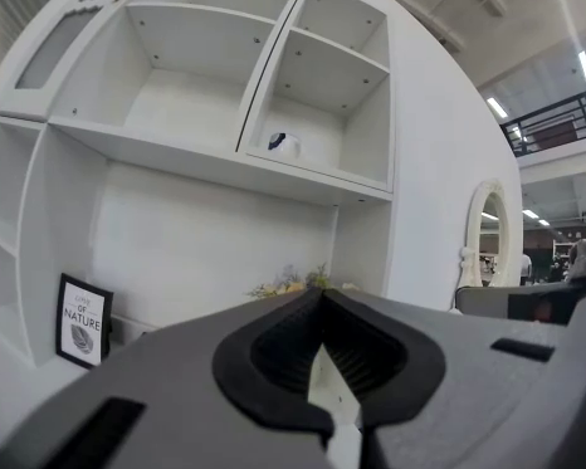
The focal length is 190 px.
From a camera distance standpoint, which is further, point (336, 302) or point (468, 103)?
point (468, 103)

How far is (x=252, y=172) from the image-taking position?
1.036ft

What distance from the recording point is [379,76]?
0.33 meters

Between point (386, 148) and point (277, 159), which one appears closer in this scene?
point (277, 159)

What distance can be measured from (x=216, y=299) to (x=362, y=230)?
0.42m

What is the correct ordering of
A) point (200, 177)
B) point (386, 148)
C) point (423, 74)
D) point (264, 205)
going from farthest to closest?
point (423, 74) → point (264, 205) → point (200, 177) → point (386, 148)

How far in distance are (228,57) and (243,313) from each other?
58.4 centimetres

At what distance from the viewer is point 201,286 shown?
0.50 meters

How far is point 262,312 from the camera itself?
0.284 ft

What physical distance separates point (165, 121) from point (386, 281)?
0.69 meters

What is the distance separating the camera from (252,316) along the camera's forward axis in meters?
0.08

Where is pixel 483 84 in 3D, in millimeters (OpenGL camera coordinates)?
(4636, 3510, -2276)

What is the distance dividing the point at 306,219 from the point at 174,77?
0.62 m

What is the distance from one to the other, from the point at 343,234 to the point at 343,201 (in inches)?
4.36

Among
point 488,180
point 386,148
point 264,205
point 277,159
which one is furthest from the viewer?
point 488,180

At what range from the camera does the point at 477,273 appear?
0.68 meters

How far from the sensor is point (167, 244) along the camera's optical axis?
476 mm

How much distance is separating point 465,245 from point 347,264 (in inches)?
29.86

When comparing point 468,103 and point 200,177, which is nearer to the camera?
point 200,177

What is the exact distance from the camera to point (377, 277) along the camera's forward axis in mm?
342

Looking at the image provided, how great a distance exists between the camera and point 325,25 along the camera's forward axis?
408 mm

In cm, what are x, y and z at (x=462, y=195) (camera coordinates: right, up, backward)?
(84.3, 16.3, -71.1)

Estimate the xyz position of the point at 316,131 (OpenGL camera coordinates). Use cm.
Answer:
(6.7, 32.2, -53.2)
